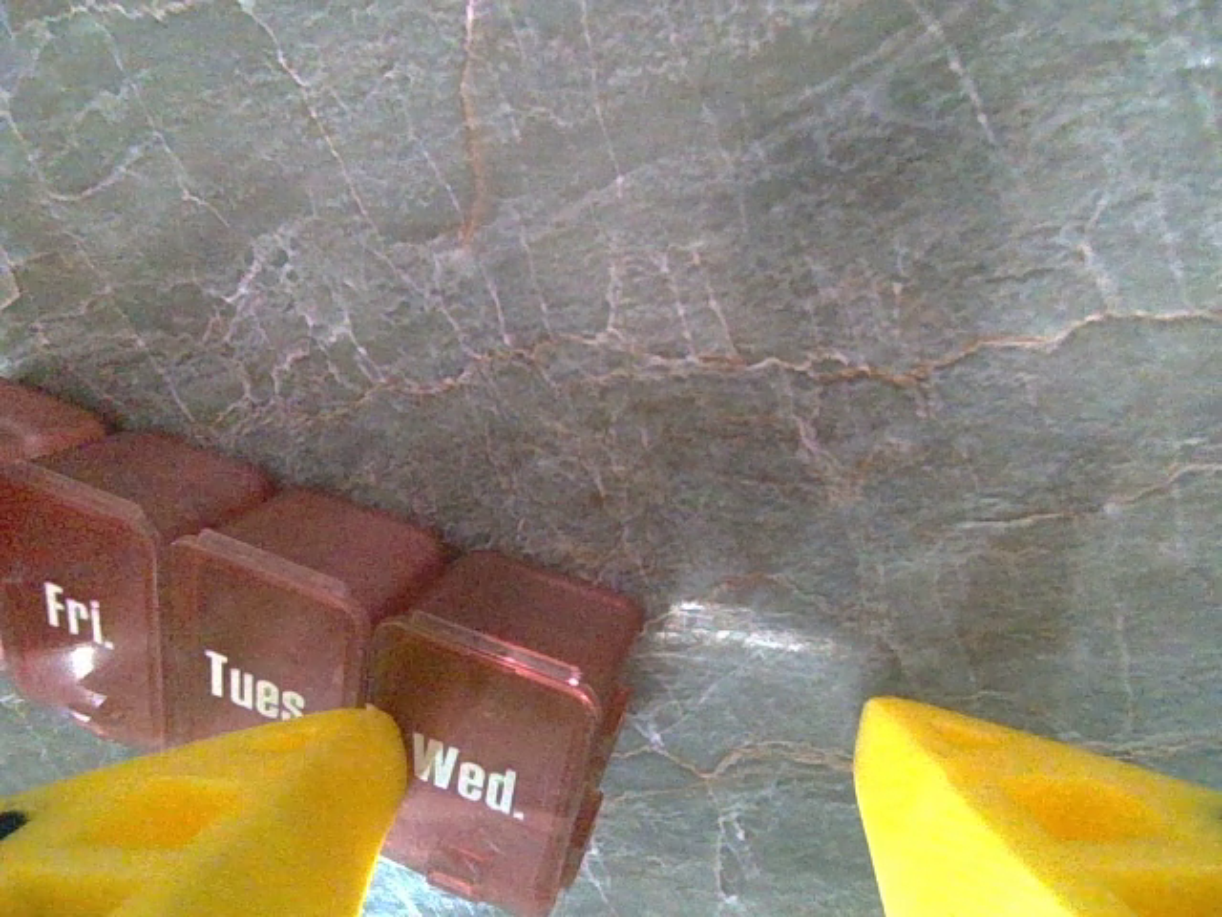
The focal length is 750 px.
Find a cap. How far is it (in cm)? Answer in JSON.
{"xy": [281, 593], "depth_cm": 8.7}
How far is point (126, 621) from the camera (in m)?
0.10
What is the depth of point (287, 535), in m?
0.09
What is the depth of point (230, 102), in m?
0.09
